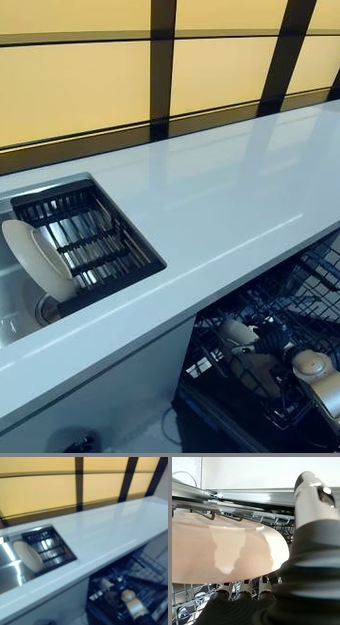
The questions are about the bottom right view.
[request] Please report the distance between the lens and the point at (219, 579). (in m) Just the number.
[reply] 0.063
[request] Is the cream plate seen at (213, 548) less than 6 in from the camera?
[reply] yes
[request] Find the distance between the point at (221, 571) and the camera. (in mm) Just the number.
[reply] 64
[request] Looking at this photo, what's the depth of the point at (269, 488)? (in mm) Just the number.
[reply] 224
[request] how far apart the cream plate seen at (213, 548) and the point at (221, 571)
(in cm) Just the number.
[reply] 1.5
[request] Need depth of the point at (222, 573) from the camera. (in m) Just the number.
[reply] 0.064
